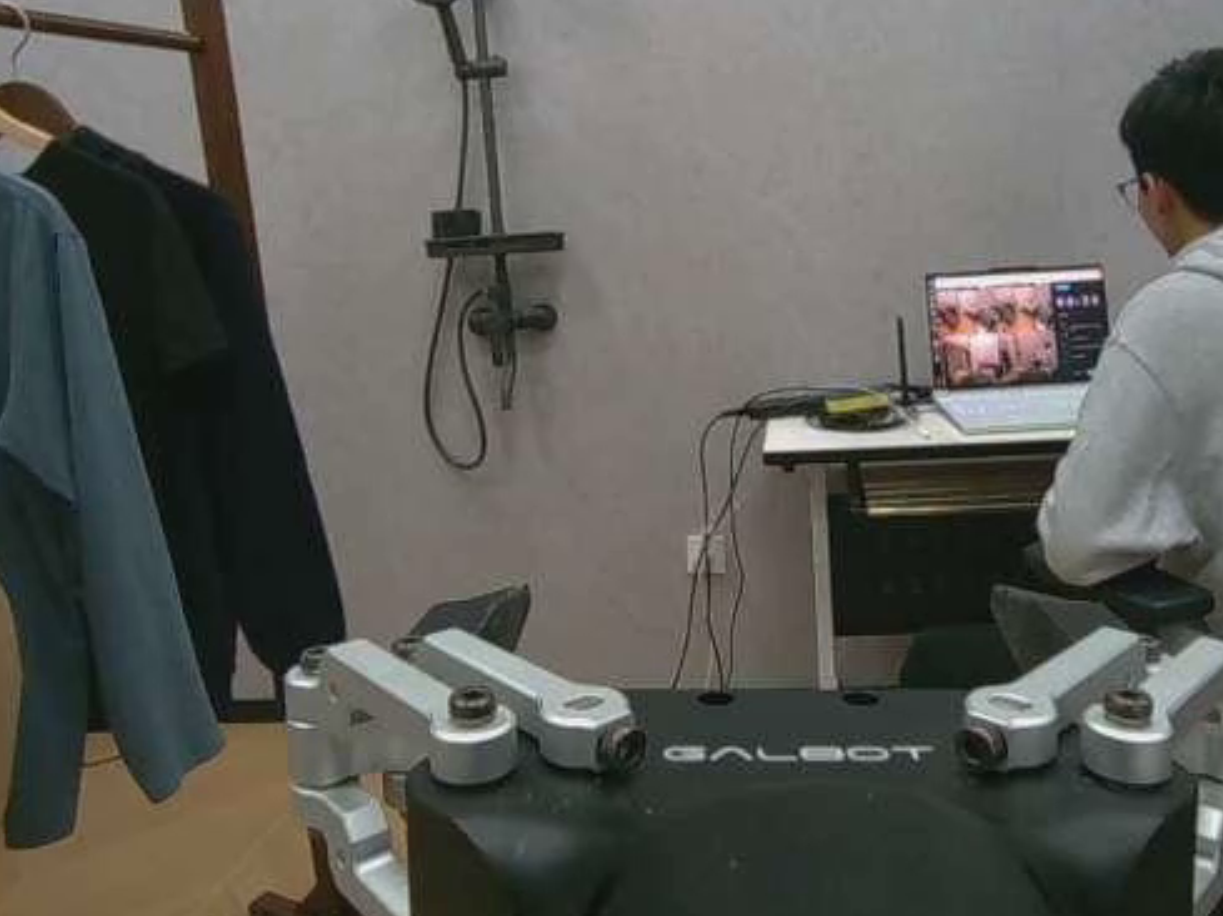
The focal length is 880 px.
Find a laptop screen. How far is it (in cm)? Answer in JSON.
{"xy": [1016, 326], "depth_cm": 165.7}
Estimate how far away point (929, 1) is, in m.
1.77
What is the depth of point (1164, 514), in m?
0.90
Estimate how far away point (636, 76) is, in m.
1.81
